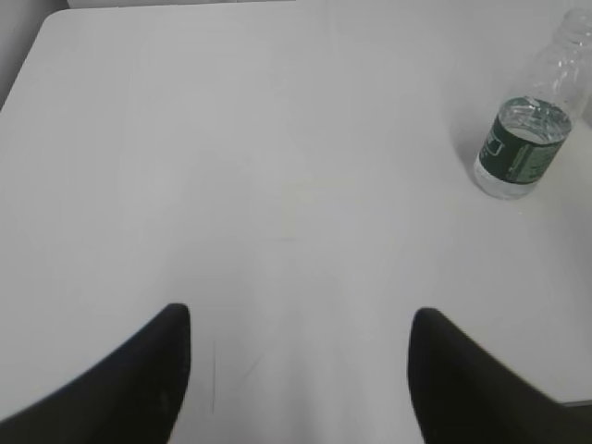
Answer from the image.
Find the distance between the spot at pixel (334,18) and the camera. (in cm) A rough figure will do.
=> 62 centimeters
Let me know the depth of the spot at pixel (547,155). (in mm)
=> 372 millimeters
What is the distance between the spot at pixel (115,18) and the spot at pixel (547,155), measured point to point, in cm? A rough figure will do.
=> 57 centimeters
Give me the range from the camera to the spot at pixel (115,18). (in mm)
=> 636 millimeters
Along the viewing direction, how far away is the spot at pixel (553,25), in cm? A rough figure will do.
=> 60 centimeters
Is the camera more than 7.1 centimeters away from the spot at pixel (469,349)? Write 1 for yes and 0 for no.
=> 1
